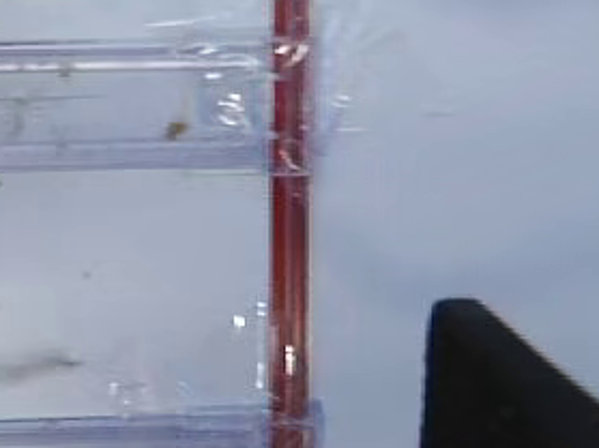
Q: Point (484, 324) or point (267, 264): which one is farther away from the camera?
A: point (267, 264)
Q: Find the distance between point (368, 410) and the camera. Answer in cm.
A: 31.2
Q: What's the distance to point (492, 215) from the camera position? Answer in cm.
A: 30.3
Q: Is point (35, 363) less than 20 centimetres from the camera?
A: no
Q: 10 centimetres: is point (494, 52) farther than that from the camera?
A: yes
Q: Does point (381, 18) sit beyond the 13 centimetres mark from the camera?
A: yes
Q: What distance is there between point (484, 324) and point (267, 264)? Answer in cm.
A: 18.8
